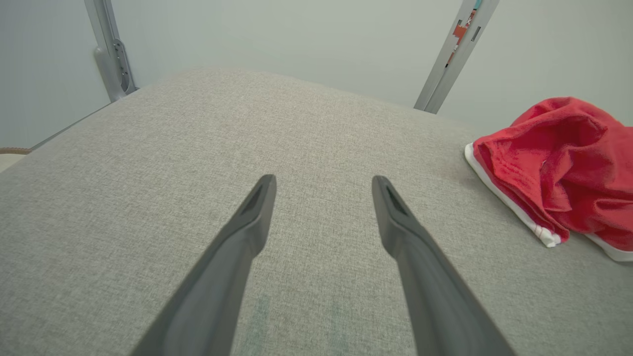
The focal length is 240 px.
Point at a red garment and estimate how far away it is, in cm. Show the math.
Position in the image: (555, 159)
Edges: (552, 98), (552, 232)
Span in pixels = 232 - 98 = 134 px
Real span ~ 12.9 cm
Depth = focal length * real span / span in pixels = 240 * 12.9 / 134 = 23.1 cm
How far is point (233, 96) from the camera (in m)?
0.34
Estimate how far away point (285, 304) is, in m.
0.15
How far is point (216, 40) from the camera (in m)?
0.71
